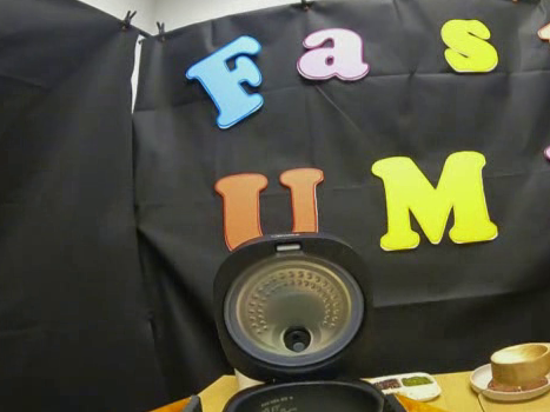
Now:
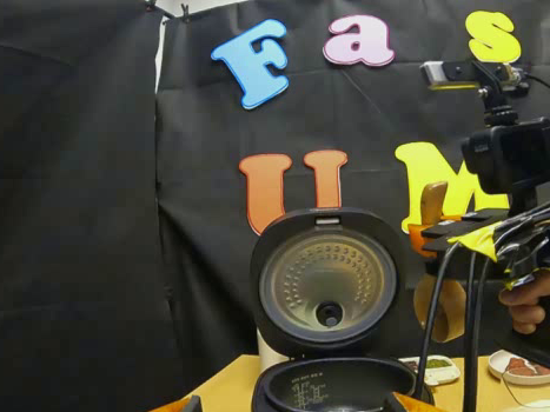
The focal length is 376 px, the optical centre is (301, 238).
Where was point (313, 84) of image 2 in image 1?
[288, 100]
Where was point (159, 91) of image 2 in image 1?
[135, 111]
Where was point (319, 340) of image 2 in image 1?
[288, 365]
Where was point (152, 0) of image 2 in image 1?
[127, 19]
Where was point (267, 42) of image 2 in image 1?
[242, 60]
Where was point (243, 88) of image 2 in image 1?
[218, 108]
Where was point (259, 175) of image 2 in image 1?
[235, 196]
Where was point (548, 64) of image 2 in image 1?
[526, 70]
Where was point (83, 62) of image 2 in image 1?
[58, 85]
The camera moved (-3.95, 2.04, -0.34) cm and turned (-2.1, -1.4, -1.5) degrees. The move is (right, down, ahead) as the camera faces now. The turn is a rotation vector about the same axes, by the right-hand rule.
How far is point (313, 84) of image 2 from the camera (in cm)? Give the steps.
Match in image 1: (288, 100)
Lens distortion: too large to triangulate
Depth ≈ 108.4 cm
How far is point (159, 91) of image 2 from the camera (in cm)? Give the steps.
Match in image 1: (135, 111)
Lens distortion: too large to triangulate
Depth ≈ 111.2 cm
